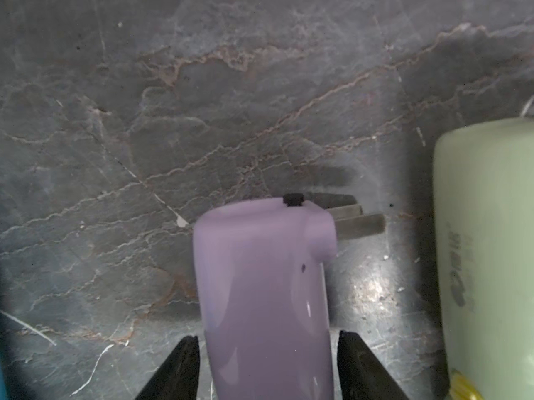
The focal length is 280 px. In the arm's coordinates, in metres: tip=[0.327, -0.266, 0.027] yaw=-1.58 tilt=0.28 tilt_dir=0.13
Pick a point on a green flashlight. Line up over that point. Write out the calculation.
Green flashlight: at (526, 281)
Going straight down, the gripper lands at: (269, 353)
Gap right in the picture ~ 0.059 m
Gap up in the picture ~ 0.038 m
Picture right, in the arm's axes = (cos(yaw), sin(yaw)) = (cos(-1.58), sin(-1.58)) = (-0.009, -1.000)
Picture up, in the arm's axes = (-sin(yaw), cos(yaw)) = (1.000, -0.009)
Move = gap right * picture right + gap up * picture up = 0.059 * (-0.009, -1.000) + 0.038 * (1.000, -0.009) = (0.037, -0.059) m
New position = tip + move = (0.327, -0.266) + (0.037, -0.059) = (0.364, -0.325) m
Length of the move = sqrt(0.037**2 + (-0.059)**2) = 0.070 m
Lined up already (within 0.02 m)? 0.070 >= 0.02, so no
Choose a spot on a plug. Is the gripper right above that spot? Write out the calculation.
Plug: at (360, 223)
Going straight down, the gripper lands at: (269, 353)
Gap right in the picture ~ 0.031 m
Gap up in the picture ~ 0.041 m
Picture right, in the arm's axes = (cos(yaw), sin(yaw)) = (cos(-1.58), sin(-1.58)) = (-0.009, -1.000)
Picture up, in the arm's axes = (-sin(yaw), cos(yaw)) = (1.000, -0.009)
Move = gap right * picture right + gap up * picture up = 0.031 * (-0.009, -1.000) + 0.041 * (1.000, -0.009) = (0.041, -0.031) m
New position = tip + move = (0.327, -0.266) + (0.041, -0.031) = (0.368, -0.297) m
Length of the move = sqrt(0.041**2 + (-0.031)**2) = 0.051 m
Lined up (within 0.02 m)? 0.051 >= 0.02, so no
